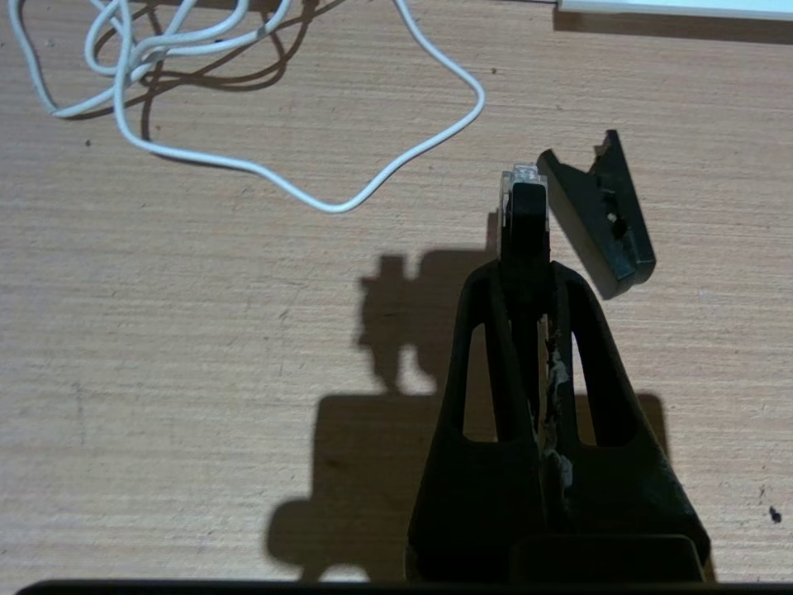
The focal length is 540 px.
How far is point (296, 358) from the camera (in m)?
0.178
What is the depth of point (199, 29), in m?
0.223
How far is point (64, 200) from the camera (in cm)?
19.2
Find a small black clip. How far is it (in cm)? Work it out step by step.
Location: (595, 207)
Opposite edges: (563, 228), (638, 205)
Size in pixels = sqrt((638 - 563)**2 + (228 - 205)**2) = 78 px
Physical size ~ 2.7 cm
Distance from the camera = focal length * physical size / size in pixels = 540 * 2.7 / 78 = 18.7 cm
